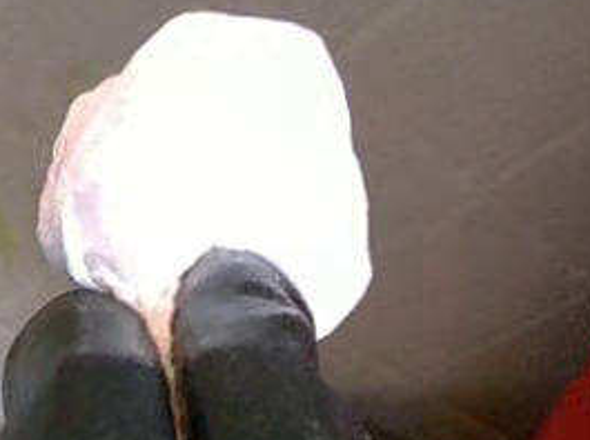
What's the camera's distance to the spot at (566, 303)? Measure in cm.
41.8 cm
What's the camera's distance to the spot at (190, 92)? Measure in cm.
10.7 cm
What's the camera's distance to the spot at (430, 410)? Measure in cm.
46.7 cm
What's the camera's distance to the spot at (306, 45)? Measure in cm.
12.0 cm
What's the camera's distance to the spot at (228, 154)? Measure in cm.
10.4 cm
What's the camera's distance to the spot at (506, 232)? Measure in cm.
38.5 cm
